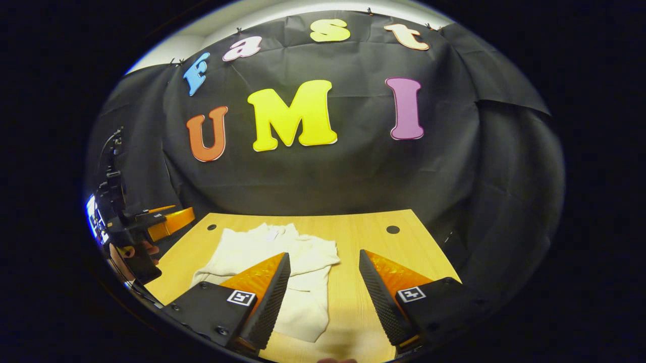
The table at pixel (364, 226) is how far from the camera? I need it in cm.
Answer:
62.8 cm
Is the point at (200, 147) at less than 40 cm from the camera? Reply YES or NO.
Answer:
NO
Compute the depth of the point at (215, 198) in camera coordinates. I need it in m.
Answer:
0.747 m
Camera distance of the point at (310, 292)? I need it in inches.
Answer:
13.4 in
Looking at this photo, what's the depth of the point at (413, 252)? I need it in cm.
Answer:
44.4 cm
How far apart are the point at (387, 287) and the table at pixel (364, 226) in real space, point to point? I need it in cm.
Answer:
57.4 cm
